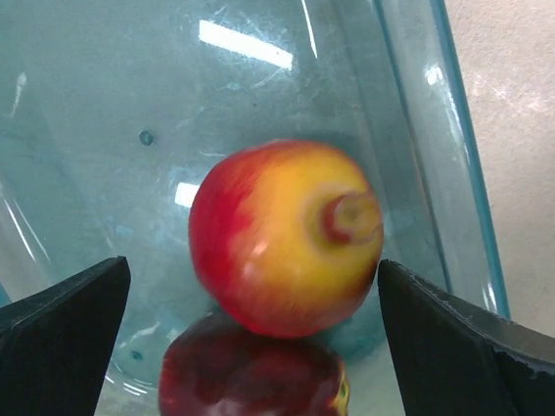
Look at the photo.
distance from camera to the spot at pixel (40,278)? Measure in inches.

9.8 inches

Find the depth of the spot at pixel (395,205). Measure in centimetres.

19.4 centimetres

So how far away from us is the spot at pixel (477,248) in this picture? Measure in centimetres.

19.4 centimetres

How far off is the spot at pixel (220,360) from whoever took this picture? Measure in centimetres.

16.7 centimetres

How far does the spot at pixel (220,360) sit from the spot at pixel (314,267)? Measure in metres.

0.063 metres

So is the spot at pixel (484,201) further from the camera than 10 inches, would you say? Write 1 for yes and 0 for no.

0

